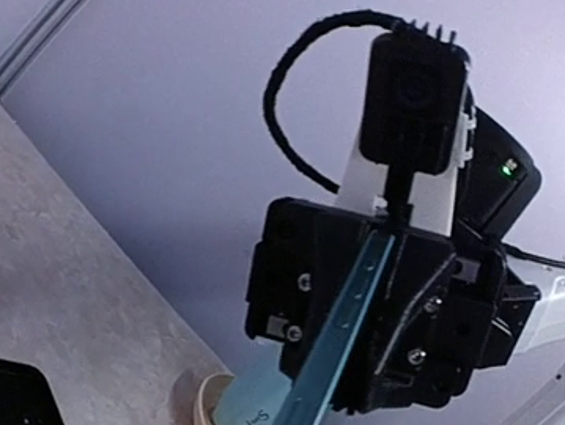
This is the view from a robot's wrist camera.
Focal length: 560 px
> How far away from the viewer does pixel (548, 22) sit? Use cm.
65 centimeters
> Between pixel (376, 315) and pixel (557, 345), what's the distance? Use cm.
65 centimeters
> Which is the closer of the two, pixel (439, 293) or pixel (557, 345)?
pixel (439, 293)
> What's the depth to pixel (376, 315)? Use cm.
16 centimeters
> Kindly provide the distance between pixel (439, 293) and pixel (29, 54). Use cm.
73 centimeters
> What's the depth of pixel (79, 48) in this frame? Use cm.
74 centimeters
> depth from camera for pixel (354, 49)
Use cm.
69 centimeters
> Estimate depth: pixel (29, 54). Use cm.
73 centimeters
